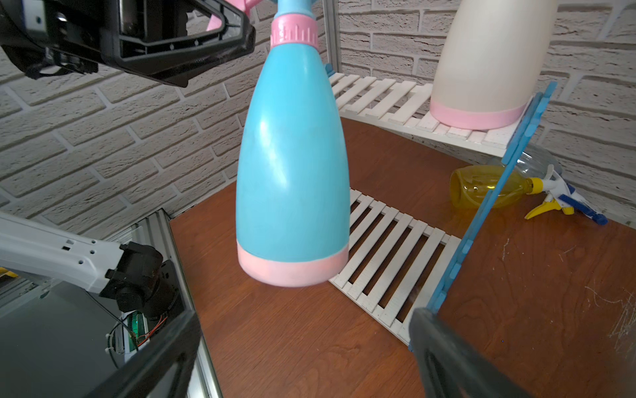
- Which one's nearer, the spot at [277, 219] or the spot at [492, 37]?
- The closer one is the spot at [277, 219].
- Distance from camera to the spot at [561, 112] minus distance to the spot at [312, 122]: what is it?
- Just about 33.1 cm.
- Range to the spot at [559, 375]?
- Its depth is about 32.1 cm.
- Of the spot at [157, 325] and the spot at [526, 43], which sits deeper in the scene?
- The spot at [157, 325] is farther.
